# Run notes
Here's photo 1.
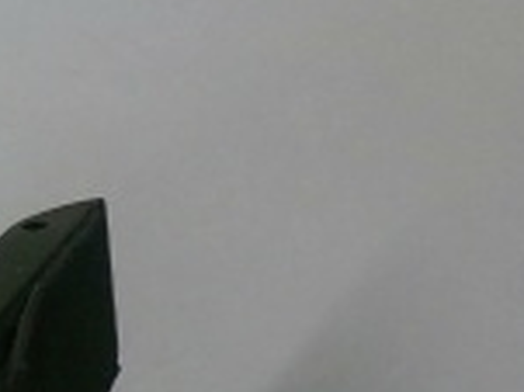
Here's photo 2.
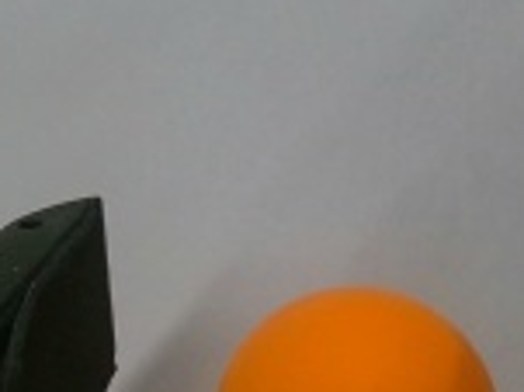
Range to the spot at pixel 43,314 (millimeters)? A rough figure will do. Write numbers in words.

seventy-nine millimetres

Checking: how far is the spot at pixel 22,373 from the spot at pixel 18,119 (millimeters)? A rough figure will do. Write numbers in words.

ninety-four millimetres

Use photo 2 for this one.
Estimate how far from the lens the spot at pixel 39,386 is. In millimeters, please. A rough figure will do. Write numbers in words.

seventy-seven millimetres

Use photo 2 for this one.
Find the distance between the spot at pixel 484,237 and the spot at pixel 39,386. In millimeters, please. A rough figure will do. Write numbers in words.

one hundred three millimetres

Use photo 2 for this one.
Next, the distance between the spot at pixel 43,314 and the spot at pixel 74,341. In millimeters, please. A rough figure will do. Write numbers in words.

ten millimetres

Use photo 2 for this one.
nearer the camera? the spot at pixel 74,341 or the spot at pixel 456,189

the spot at pixel 74,341

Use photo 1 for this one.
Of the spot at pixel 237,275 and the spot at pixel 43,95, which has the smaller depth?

the spot at pixel 237,275

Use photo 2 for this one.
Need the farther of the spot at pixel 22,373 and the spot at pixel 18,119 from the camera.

the spot at pixel 18,119

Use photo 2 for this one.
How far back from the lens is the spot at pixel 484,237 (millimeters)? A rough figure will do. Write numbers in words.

one hundred fifty-four millimetres

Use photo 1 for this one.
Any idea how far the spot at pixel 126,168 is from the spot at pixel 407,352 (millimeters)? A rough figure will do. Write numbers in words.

eighty-one millimetres

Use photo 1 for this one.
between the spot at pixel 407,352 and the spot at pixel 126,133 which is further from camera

the spot at pixel 126,133

